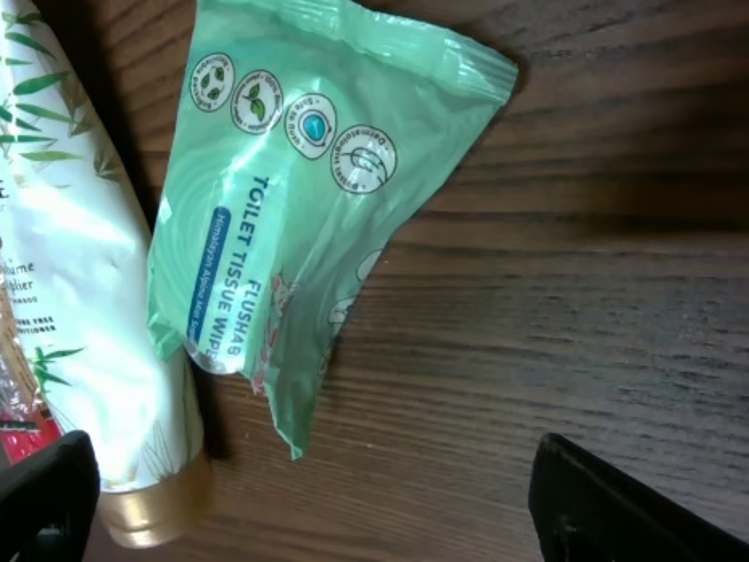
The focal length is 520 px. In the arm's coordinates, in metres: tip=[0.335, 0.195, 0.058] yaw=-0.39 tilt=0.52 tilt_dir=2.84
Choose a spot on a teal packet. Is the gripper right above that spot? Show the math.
Teal packet: pixel (342, 97)
Spot straight below the gripper: (429, 300)
Gap right in the image ~ -0.019 m
Gap up in the image ~ 0.056 m
Image right, in the arm's axes = (cos(yaw), sin(yaw)) = (cos(-0.39), sin(-0.39)) = (0.925, -0.380)
Image up, in the arm's axes = (-sin(yaw), cos(yaw)) = (0.380, 0.925)
Move = gap right * image right + gap up * image up = -0.019 * (0.925, -0.380) + 0.056 * (0.380, 0.925) = (0.004, 0.059) m
New position = tip + move = (0.335, 0.195) + (0.004, 0.059) = (0.339, 0.254) m
Length of the move = sqrt(0.004**2 + 0.059**2) = 0.059 m
Lined up (within 0.02 m)? 0.059 >= 0.02, so no
